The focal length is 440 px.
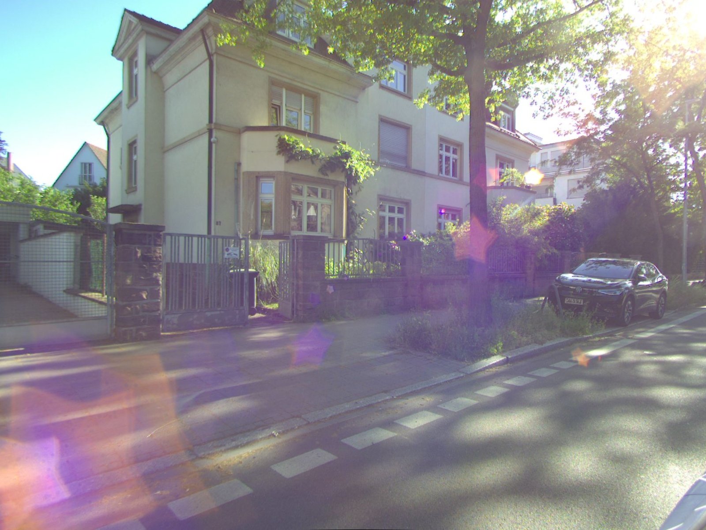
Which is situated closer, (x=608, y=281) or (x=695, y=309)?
(x=608, y=281)

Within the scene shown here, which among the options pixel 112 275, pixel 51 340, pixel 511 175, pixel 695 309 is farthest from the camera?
pixel 511 175

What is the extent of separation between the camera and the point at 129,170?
57.3 ft

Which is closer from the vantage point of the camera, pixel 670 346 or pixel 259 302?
pixel 670 346

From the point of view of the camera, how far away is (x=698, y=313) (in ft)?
42.4

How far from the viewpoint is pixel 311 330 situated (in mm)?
8155

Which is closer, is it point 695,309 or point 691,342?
point 691,342

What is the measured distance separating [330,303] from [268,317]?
4.59ft

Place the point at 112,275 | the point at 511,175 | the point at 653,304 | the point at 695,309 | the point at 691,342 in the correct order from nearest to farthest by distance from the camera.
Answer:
1. the point at 112,275
2. the point at 691,342
3. the point at 653,304
4. the point at 695,309
5. the point at 511,175

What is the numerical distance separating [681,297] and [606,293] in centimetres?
641

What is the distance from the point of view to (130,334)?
7.00 metres

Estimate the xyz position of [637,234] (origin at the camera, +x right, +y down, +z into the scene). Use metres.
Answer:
(17.19, -1.75, 26.08)

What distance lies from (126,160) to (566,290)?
54.1 feet

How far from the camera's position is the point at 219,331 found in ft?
25.8

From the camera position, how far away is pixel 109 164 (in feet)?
72.5

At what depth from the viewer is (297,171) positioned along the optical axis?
13644 mm

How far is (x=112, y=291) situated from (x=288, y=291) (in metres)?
3.59

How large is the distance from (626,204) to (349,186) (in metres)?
20.3

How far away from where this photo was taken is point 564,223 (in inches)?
973

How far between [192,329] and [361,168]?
8831mm

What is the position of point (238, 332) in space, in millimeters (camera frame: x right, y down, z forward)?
(-1995, 1133, 7733)

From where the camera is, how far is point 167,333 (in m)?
7.68

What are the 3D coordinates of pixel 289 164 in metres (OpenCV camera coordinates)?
(-1.94, -2.98, 13.46)
